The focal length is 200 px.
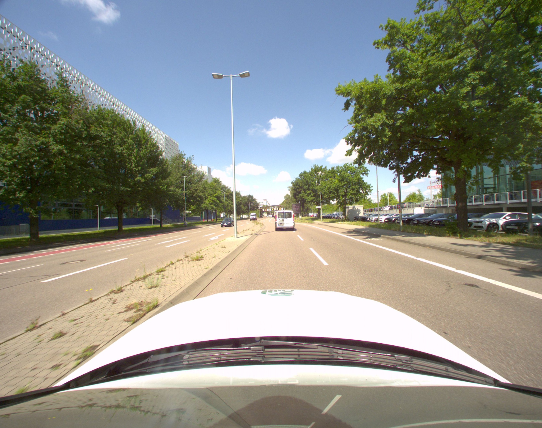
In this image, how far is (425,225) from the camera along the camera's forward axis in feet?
53.7

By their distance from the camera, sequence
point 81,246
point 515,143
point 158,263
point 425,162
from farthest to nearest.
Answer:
point 81,246
point 425,162
point 515,143
point 158,263

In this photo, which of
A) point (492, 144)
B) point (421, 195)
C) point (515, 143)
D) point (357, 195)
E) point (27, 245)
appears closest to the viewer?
point (492, 144)

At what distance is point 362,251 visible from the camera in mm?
8336

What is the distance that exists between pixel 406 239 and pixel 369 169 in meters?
19.7

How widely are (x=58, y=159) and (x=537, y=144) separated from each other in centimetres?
3023

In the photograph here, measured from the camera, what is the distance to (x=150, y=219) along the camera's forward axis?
2257 inches

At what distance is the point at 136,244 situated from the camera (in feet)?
49.1

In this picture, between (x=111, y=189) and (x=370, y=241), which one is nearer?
(x=370, y=241)

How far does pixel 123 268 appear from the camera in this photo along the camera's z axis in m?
6.70

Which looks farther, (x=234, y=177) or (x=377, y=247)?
(x=234, y=177)

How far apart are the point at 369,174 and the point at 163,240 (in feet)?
87.0

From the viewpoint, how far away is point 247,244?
10370 millimetres

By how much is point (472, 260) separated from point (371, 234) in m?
8.23

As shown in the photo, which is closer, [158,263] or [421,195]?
[158,263]

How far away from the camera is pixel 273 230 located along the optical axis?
20.8m

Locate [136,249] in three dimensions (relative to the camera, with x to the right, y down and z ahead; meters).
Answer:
(-7.99, 2.12, 11.75)

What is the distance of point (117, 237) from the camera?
24.8m

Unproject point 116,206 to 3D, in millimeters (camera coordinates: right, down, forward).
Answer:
(-22183, -934, 28471)

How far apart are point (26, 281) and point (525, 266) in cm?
1401

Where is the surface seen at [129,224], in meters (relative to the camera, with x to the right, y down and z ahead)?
(-35.54, 2.76, 49.59)

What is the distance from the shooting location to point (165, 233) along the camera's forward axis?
28736 mm

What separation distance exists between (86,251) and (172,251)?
7.20 m
